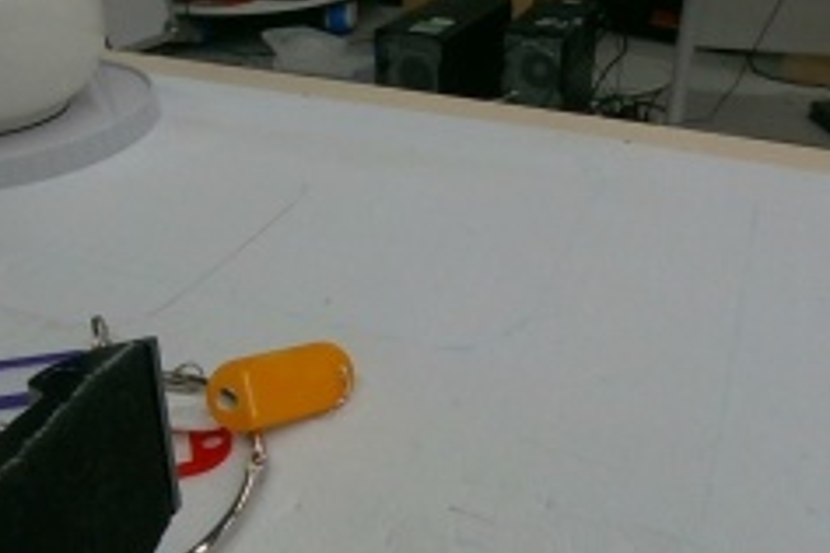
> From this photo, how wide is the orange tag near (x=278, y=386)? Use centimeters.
Close to 2.1 cm.
